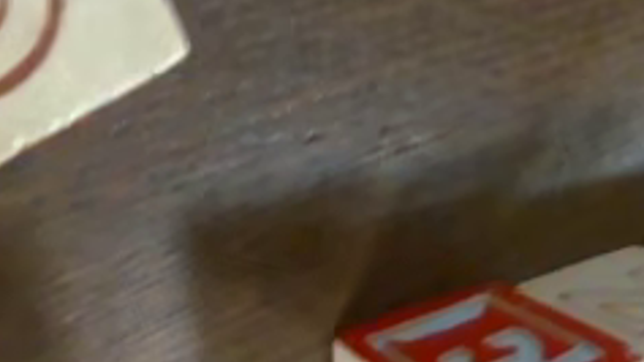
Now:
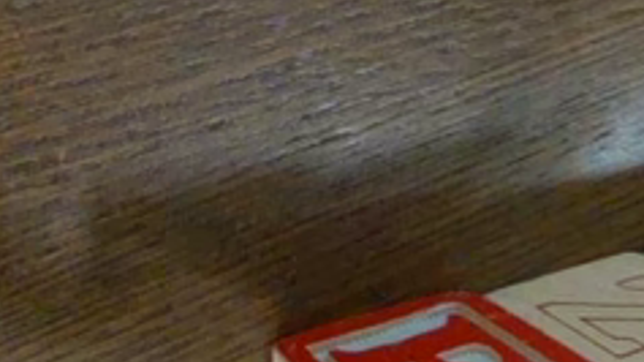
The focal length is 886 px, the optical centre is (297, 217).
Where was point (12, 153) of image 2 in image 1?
[146, 164]
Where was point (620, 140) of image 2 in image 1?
[639, 146]
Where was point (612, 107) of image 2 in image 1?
[632, 117]
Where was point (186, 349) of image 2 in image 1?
[282, 337]
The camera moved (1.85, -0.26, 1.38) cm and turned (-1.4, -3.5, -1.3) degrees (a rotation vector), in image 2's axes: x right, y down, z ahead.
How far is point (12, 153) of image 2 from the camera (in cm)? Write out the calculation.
In image 1: (146, 164)
Lens distortion: small
Without the rotation = (146, 164) rotated by (1.4, 3.5, 1.3) degrees = (202, 140)
Parallax in x = 202 - 12 = 190 px
Pixels from centre = 202 - 297 = -95 px
Depth = (focal length * move right - pixels from centre * move ahead) / parallax = (886 * 1.85 - (-95) * 1.38) / 190 = (1639.1 - (-131.1)) / 190 = 1770.2 / 190 = 9.3 cm
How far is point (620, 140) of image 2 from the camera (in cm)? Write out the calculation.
In image 1: (639, 146)
Lens distortion: small
Without the rotation = (639, 146) rotated by (1.4, 3.5, 1.3) degrees = (705, 131)
Parallax in x = 705 - 620 = 85 px
Pixels from centre = 705 - 297 = 408 px
Depth = (focal length * move right - pixels from centre * move ahead) / parallax = (886 * 1.85 - 408 * 1.38) / 85 = (1639.1 - 563.04) / 85 = 1076.06 / 85 = 12.7 cm
